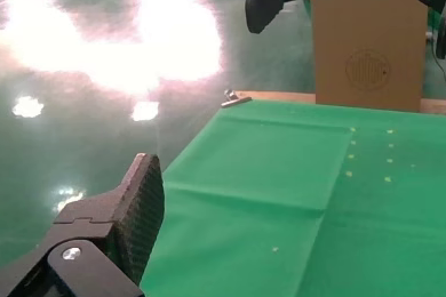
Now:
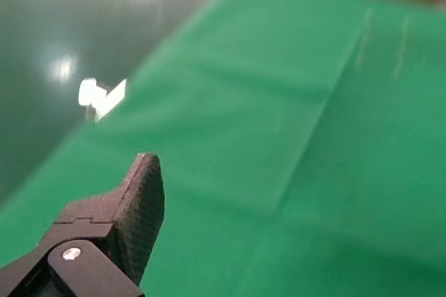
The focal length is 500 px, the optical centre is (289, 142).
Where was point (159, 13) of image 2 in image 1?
[159, 139]
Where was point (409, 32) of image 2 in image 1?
[396, 139]
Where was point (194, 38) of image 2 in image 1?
[189, 168]
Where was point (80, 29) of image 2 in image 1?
[83, 162]
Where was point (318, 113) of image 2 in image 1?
[315, 231]
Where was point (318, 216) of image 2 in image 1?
out of view
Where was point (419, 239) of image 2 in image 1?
out of view
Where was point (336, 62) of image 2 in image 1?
[328, 177]
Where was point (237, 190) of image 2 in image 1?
out of view
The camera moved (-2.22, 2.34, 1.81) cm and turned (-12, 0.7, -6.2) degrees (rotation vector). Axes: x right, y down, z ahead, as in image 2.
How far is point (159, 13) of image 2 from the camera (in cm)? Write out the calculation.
Match in image 1: (159, 139)
Lens distortion: small
With the camera's turn undone = (159, 139) rotated by (12, -0.7, 6.2) degrees = (156, 18)
Parallax in y = 18 − 13 = 5 px, too small to triangulate
Depth by eye ≈ 250.8 cm
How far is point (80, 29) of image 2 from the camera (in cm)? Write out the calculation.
Match in image 1: (83, 162)
Lens distortion: small
With the camera's turn undone = (83, 162) rotated by (12, -0.7, 6.2) degrees = (77, 33)
Parallax in y = 33 − 29 = 4 px, too small to triangulate
Depth by eye ≈ 235.5 cm
